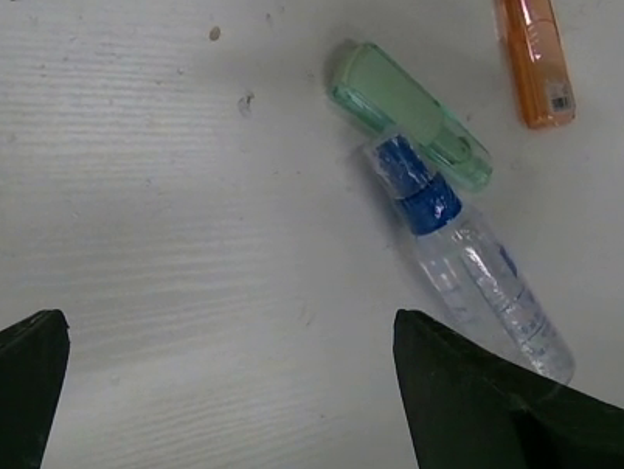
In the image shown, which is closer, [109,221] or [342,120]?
[109,221]

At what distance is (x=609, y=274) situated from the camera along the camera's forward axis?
32.6 cm

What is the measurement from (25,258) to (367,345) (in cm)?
13.7

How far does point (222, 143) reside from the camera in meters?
0.226

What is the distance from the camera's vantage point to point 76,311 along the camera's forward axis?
196mm

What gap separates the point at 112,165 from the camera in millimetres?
205

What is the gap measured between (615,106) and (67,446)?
1.020ft

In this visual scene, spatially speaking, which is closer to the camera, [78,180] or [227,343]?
[78,180]

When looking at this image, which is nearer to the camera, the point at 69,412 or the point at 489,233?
the point at 69,412

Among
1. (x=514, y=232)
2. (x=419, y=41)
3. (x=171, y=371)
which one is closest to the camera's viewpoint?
(x=171, y=371)

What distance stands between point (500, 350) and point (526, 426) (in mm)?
187

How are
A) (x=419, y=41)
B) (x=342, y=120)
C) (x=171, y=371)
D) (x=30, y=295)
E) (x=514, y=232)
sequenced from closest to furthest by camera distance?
(x=30, y=295) < (x=171, y=371) < (x=342, y=120) < (x=419, y=41) < (x=514, y=232)

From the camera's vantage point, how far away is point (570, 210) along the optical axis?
0.315 m

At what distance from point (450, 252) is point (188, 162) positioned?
4.27 inches

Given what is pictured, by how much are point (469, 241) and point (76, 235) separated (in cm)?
14.8

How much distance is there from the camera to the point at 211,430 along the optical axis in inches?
8.55

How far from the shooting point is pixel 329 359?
0.798 feet

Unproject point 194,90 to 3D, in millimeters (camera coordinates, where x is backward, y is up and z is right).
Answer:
(-221, 53, -43)

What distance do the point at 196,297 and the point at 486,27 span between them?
18.8 cm

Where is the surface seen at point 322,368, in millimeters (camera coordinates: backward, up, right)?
(-241, -53, 4)

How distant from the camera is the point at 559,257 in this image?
0.309 m

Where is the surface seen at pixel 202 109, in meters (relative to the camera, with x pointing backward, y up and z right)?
(-0.222, 0.046, -0.041)

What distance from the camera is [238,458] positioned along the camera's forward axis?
22.1 cm
